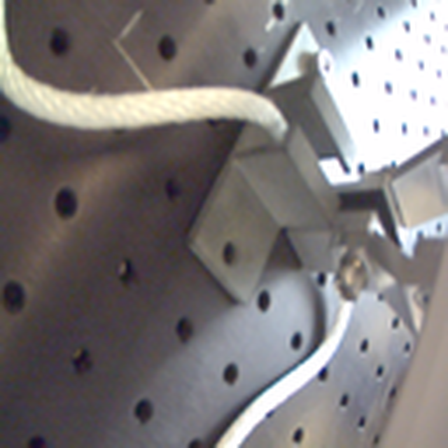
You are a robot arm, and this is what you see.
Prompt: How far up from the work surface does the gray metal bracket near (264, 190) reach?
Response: 1.1 inches.

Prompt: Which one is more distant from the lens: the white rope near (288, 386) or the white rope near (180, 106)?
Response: The white rope near (288, 386).

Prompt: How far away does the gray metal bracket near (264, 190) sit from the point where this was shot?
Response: 5.0 inches.

